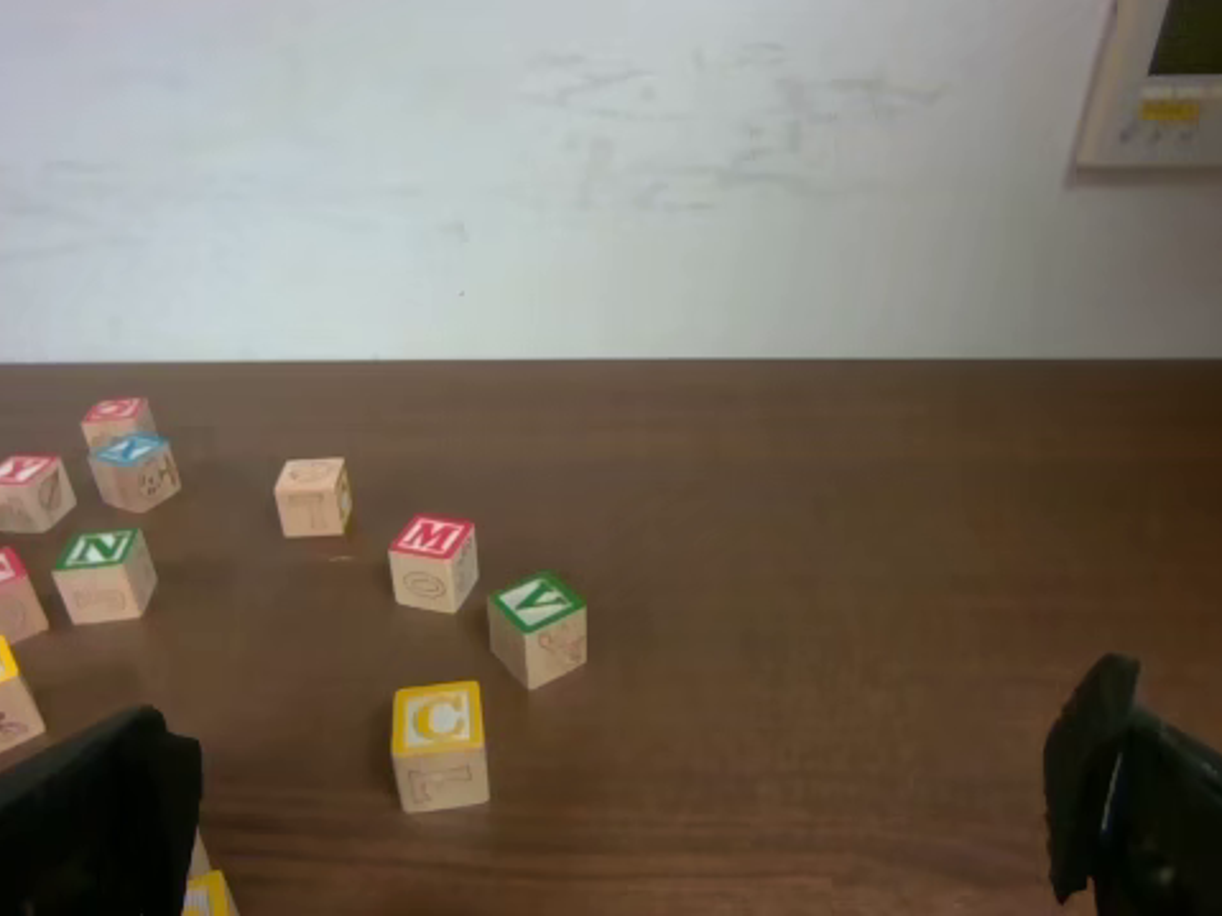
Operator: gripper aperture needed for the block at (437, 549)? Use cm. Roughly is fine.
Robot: 4
